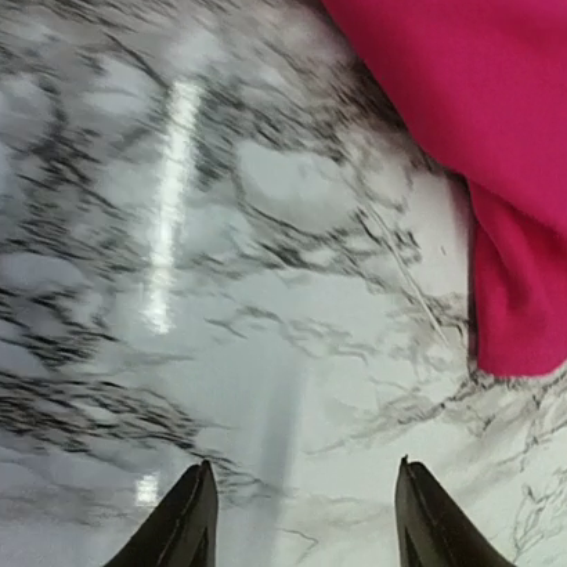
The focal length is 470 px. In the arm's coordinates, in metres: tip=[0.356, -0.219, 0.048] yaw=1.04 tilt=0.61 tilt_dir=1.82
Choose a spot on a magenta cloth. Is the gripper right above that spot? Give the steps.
Magenta cloth: pixel (544, 44)
Going straight down, the gripper lands at: (248, 428)
Gap right in the image ≈ 0.129 m
Gap up in the image ≈ 0.135 m
Image right, in the arm's axes = (cos(yaw), sin(yaw)) = (cos(1.04), sin(1.04)) = (0.506, 0.862)
Image up, in the arm's axes = (-sin(yaw), cos(yaw)) = (-0.862, 0.506)
Move = gap right · image right + gap up · image up = 0.129 · (0.506, 0.862) + 0.135 · (-0.862, 0.506) = (-0.051, 0.180) m
New position = tip + move = (0.356, -0.219) + (-0.051, 0.180) = (0.305, -0.039) m
Length of the move = √((-0.051)² + 0.180²) = 0.187 m
Lined up (within 0.02 m)? 0.187 ≥ 0.02, so no
